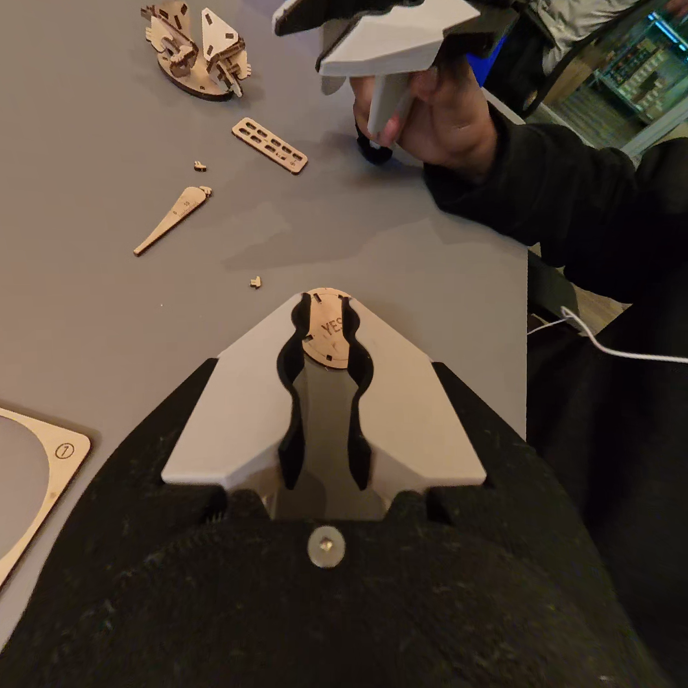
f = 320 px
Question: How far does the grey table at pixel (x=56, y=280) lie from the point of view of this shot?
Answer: In camera coordinates, the grey table at pixel (x=56, y=280) has a depth of 5.2 inches.

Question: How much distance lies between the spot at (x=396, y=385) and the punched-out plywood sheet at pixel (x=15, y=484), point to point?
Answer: Going straight from the spot at (x=396, y=385) to the punched-out plywood sheet at pixel (x=15, y=484) covers 5.2 inches.

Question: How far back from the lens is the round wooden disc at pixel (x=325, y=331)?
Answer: The round wooden disc at pixel (x=325, y=331) has a depth from the camera of 7.3 inches.

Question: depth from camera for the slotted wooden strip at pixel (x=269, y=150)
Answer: From the lens, the slotted wooden strip at pixel (x=269, y=150) is about 8.9 inches away.

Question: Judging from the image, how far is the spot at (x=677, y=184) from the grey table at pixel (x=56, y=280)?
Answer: The estimated distance from the grey table at pixel (x=56, y=280) to the spot at (x=677, y=184) is 17.7 inches.

